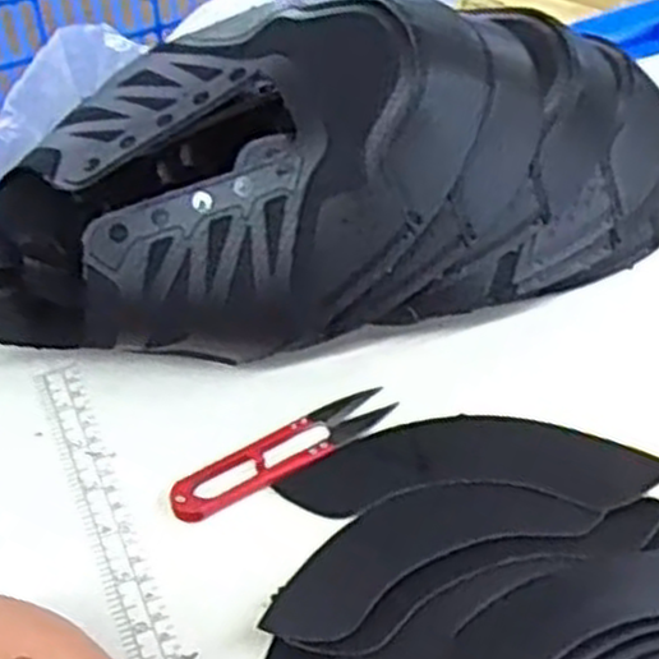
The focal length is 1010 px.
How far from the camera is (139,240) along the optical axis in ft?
1.504

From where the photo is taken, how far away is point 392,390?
500mm

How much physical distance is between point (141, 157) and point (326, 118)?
0.090 metres

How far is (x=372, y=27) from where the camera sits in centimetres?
45.6

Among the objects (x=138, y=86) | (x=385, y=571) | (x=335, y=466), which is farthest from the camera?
(x=138, y=86)

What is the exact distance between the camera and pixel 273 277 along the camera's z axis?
0.460 m

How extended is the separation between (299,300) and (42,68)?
2.015 feet

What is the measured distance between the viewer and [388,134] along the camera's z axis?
452mm

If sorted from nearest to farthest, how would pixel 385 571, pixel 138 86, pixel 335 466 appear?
pixel 385 571
pixel 335 466
pixel 138 86

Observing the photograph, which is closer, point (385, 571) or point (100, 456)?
point (385, 571)

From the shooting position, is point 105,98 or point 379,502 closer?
point 379,502

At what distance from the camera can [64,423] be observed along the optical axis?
19.04 inches

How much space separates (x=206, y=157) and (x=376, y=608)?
8.83 inches

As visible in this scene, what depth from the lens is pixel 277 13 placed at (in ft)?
1.643

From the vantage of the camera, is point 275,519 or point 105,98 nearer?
point 275,519

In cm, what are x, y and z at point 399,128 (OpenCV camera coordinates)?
(3.0, -8.6, 45.2)

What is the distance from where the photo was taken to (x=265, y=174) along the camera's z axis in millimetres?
462

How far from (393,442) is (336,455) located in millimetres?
28

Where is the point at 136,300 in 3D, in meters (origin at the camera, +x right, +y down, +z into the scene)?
(-0.089, -0.013, 0.466)

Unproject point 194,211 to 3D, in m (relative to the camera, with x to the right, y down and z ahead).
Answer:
(-0.060, -0.052, 0.456)

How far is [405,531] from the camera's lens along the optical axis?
438 mm

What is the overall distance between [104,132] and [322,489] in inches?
7.73

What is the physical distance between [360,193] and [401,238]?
0.027 meters
